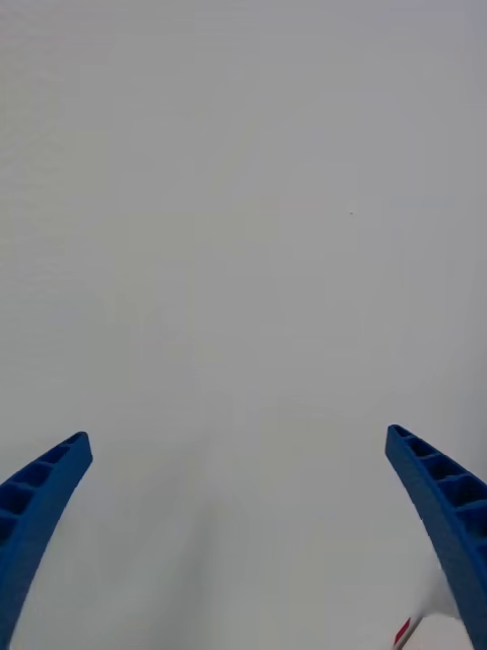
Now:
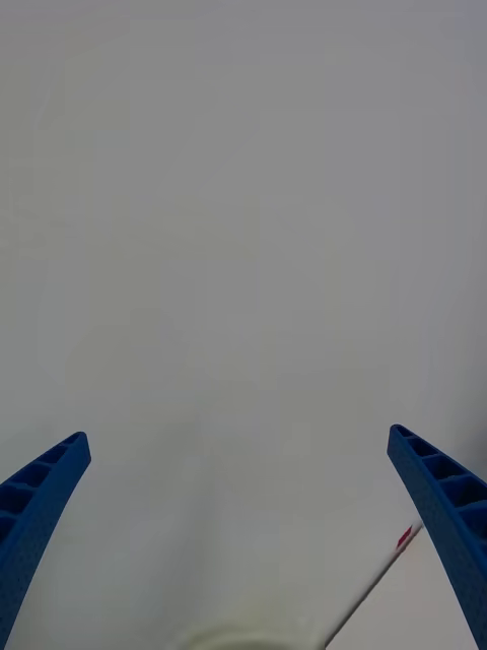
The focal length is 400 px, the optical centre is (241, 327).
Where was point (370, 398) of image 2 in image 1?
[361, 468]
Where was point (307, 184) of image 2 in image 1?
[296, 235]
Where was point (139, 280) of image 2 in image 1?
[108, 322]
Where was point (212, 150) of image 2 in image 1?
[198, 193]
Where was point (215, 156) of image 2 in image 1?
[201, 199]
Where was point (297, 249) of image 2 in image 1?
[284, 301]
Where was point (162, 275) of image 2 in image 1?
[135, 318]
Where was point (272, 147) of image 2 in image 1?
[260, 196]
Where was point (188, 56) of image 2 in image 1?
[177, 100]
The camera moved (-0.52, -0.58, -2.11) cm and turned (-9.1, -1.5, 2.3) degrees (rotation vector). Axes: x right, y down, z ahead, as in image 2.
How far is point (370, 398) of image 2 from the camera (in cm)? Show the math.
Same point in image 1: (361, 468)
Lens distortion: small
Corrected for the turn = (361, 468) rotated by (9.1, 1.5, -2.3) degrees = (372, 396)
Disparity in x = 372 - 370 = 2 px, too small to triangulate
Depth by eye ≈ 38.8 cm
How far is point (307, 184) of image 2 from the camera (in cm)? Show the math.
Same point in image 1: (296, 235)
Lens distortion: small
Corrected for the turn = (296, 235) rotated by (9.1, 1.5, -2.3) degrees = (305, 162)
Disparity in y = 162 - 184 = -22 px
Pixels from centre = 162 - 327 = -165 px
Depth = (focal length · move down - pixels from centre · move ahead) / disparity = (400 · (-0.58) - (-165) · (-2.11)) / (-22) = (-232 - 348.15) / (-22) = -580.15 / (-22) = 26.4 cm
